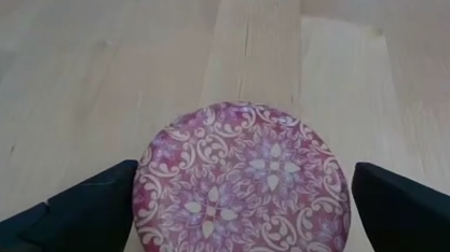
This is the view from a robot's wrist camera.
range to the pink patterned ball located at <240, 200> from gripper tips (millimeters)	18
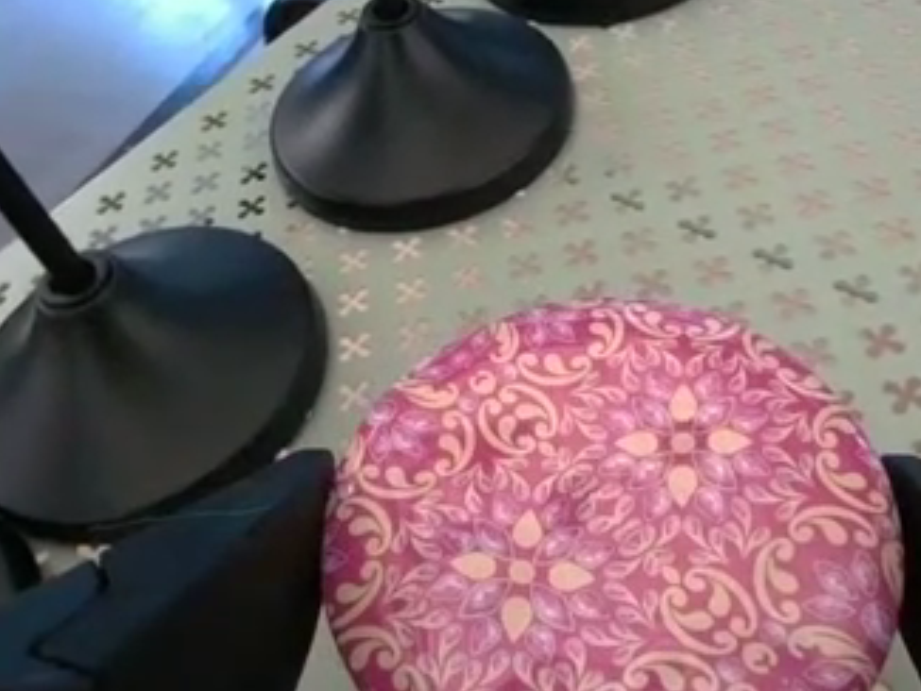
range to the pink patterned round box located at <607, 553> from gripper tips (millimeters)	23
